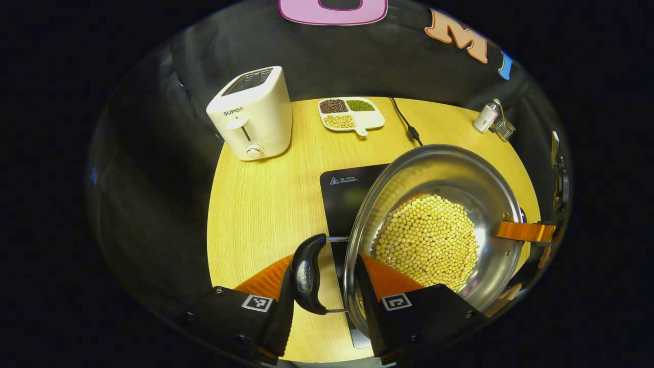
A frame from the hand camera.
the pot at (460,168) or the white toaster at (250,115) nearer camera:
pot
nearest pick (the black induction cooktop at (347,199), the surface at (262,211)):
black induction cooktop at (347,199)
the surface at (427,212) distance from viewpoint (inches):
7.9
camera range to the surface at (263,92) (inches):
7.7
